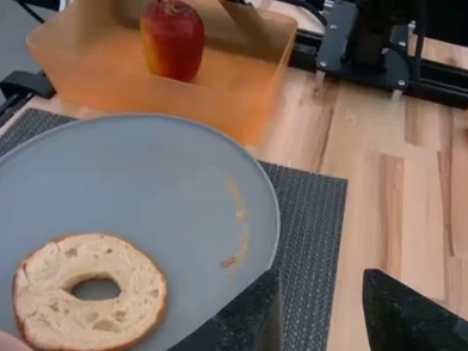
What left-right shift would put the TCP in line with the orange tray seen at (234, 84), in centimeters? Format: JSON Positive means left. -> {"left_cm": 8.2}
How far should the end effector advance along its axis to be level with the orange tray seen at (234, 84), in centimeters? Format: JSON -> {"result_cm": 42.6}
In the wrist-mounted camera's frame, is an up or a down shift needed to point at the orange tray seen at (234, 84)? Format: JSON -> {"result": "up"}
